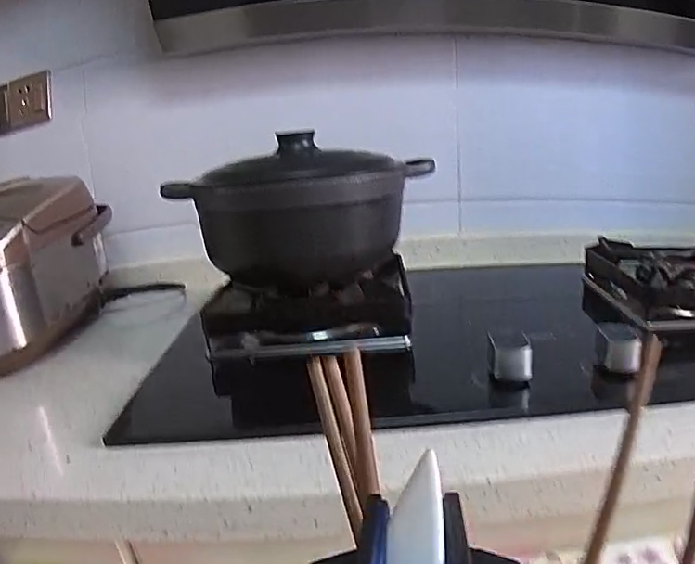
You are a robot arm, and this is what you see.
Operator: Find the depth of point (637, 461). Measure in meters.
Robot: 0.344 meters
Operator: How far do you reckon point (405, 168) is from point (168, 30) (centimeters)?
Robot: 43.0 centimeters
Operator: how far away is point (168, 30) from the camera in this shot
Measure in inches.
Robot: 29.2 inches
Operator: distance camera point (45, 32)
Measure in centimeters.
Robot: 83.1 centimeters
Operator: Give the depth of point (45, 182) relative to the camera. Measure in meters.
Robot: 0.714 meters
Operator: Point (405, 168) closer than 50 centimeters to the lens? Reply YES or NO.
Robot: NO
